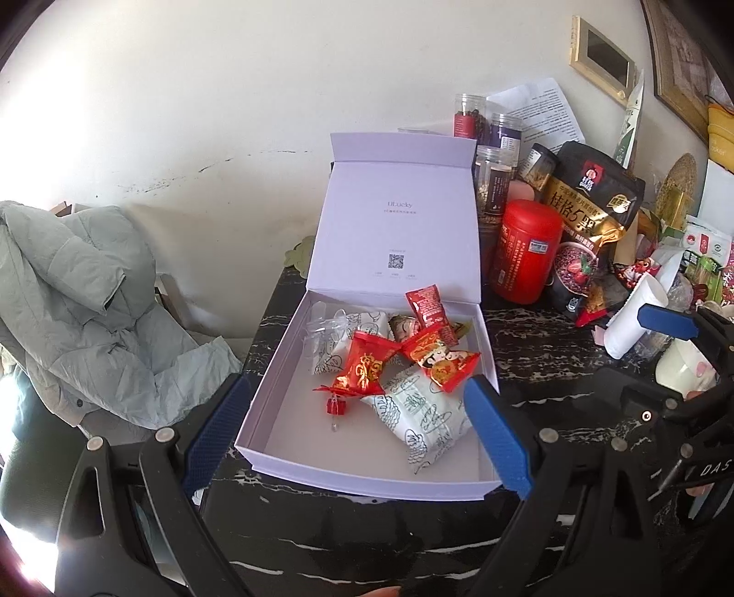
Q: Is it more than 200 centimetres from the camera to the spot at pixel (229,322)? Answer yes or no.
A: No.
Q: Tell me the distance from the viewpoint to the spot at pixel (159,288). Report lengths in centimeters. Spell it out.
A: Seventy-one centimetres.
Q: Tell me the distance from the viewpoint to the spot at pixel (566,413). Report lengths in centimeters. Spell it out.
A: Twenty-five centimetres.
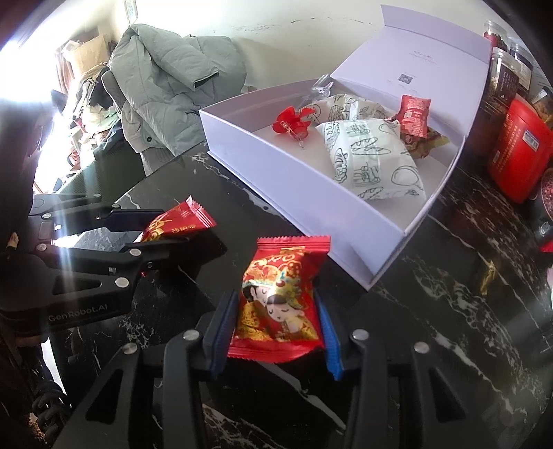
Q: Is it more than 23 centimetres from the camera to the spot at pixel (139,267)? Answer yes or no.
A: No.
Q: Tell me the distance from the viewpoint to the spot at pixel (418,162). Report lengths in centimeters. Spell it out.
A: Twenty centimetres.
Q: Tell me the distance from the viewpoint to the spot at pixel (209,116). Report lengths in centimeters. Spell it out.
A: Seventeen centimetres.
